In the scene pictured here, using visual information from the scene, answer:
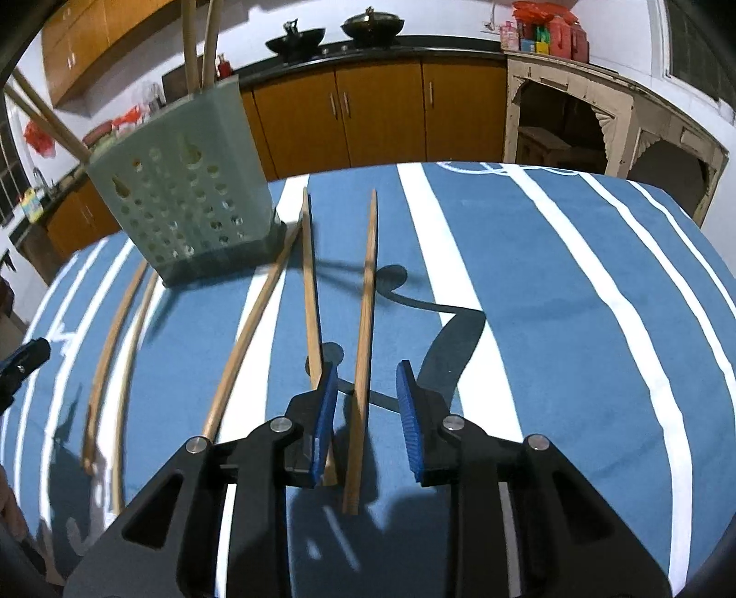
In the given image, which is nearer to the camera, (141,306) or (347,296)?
(347,296)

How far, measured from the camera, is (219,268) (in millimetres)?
213

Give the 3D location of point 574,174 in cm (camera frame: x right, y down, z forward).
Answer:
(28.2, -16.9, 28.2)

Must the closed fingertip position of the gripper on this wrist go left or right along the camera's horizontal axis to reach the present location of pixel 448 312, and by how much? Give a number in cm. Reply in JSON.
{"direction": "right", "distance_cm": 4.8}

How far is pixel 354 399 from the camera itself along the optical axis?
0.135 metres

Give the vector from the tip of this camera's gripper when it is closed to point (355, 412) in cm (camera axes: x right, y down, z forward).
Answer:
(-0.7, 1.9, 0.2)

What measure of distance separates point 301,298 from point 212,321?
0.070 metres

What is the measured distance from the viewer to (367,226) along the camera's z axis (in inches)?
9.13

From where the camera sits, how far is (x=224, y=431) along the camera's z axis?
13.1 centimetres

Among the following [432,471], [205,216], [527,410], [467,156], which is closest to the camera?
[432,471]

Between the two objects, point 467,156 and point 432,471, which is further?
point 467,156

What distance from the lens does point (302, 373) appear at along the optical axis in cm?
15.1

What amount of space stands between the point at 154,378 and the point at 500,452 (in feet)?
0.691

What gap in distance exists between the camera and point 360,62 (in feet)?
2.892

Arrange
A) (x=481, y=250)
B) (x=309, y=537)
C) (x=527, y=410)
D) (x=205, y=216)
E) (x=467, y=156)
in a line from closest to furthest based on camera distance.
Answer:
(x=309, y=537) < (x=527, y=410) < (x=205, y=216) < (x=481, y=250) < (x=467, y=156)

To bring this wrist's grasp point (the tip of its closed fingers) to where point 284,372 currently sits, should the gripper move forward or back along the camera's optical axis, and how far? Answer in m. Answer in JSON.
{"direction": "forward", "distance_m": 0.023}

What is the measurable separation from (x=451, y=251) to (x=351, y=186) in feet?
0.457

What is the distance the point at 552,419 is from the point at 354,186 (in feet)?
0.881

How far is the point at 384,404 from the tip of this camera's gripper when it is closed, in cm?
1.9

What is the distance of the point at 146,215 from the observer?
16.1 cm

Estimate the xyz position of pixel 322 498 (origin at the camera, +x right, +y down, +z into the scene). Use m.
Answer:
(-0.021, 0.092, 0.106)

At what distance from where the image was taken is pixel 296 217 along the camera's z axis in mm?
255

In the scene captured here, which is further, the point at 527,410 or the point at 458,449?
the point at 527,410

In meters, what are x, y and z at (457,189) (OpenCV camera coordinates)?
(0.090, -0.109, 0.259)

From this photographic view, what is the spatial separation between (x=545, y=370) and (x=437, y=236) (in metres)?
0.129

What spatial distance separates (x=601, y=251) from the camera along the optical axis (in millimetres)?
186

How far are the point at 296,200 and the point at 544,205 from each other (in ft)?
0.838
